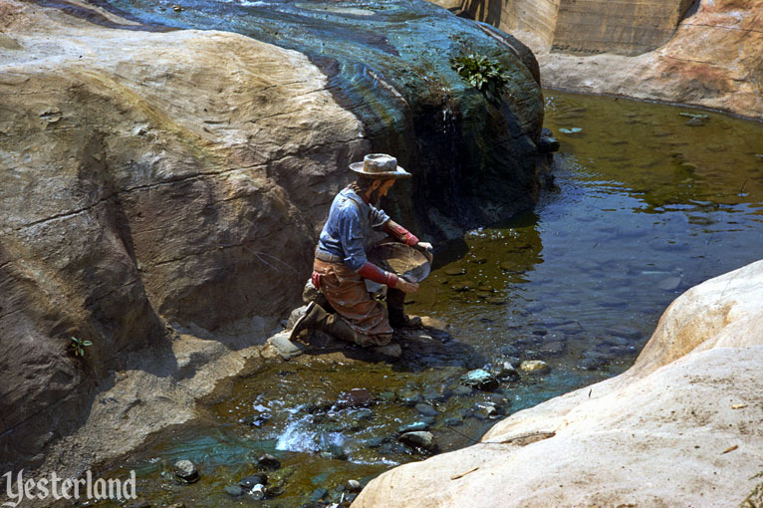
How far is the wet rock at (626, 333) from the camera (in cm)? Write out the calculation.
Edge pixels: (606, 328), (642, 336)
Physical size ≈ 37.3 cm
Apparent size = √((642 − 606)² + (336 − 328)²) = 37 px
Focal length ≈ 730 px
Distance = focal length × physical size / apparent size = 730 × 37.3 / 37 = 735.9 cm
